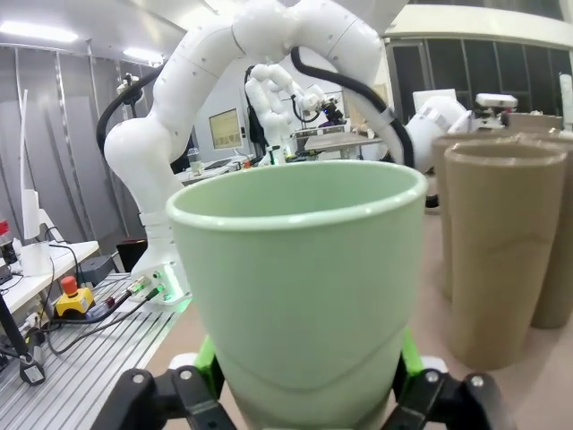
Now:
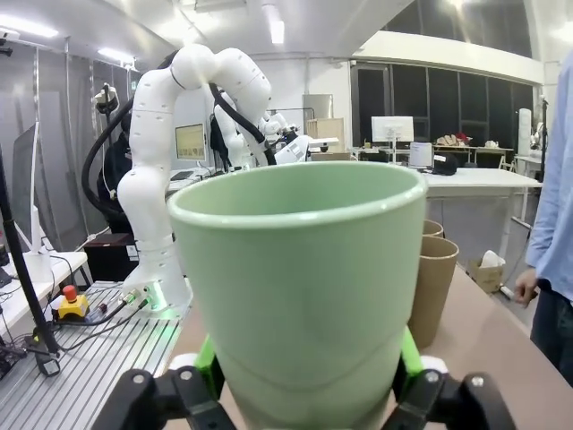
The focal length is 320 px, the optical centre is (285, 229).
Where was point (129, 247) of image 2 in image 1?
hidden
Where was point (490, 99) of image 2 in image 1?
[529, 68]
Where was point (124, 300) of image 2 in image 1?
[128, 290]
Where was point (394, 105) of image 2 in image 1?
[433, 80]
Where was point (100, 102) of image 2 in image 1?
[123, 92]
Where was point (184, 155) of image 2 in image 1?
[221, 144]
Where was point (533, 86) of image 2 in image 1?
[569, 51]
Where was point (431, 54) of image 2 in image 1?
[465, 24]
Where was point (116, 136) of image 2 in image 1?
hidden
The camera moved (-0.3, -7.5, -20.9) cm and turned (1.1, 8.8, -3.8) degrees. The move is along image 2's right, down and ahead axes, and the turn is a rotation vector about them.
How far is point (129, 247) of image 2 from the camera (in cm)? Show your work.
In image 1: hidden, so can't triangulate
Depth ≈ 205.6 cm
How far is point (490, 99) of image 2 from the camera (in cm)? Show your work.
In image 1: (529, 68)
Lens distortion: too large to triangulate
Depth ≈ 569.7 cm
